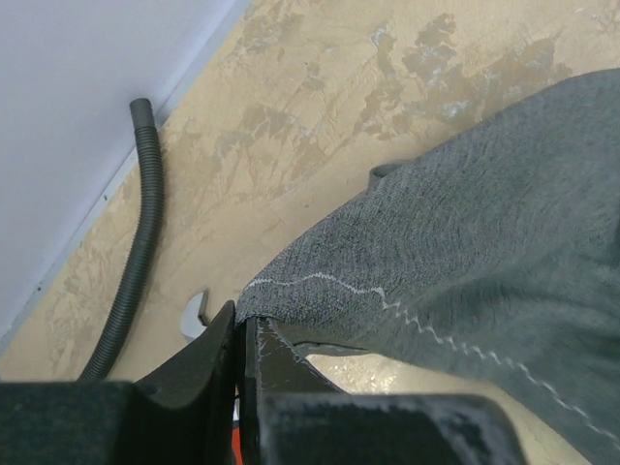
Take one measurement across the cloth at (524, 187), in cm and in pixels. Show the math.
True size ≈ 20.8 cm
Endpoints: (449, 372), (568, 80)
Size in the image = √((568 − 449)² + (372 − 80)²) = 315 px
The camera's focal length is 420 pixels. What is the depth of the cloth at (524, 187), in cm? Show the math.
Distance from the camera = focal length × true size ÷ size in the image = 420 × 20.8 ÷ 315 = 27.7 cm
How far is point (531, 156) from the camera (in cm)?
26.3
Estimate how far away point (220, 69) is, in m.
0.44
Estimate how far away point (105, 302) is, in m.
0.46
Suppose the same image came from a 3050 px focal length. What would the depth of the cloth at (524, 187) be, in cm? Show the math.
Distance from the camera = focal length × true size ÷ size in the image = 3050 × 20.8 ÷ 315 = 201.4 cm
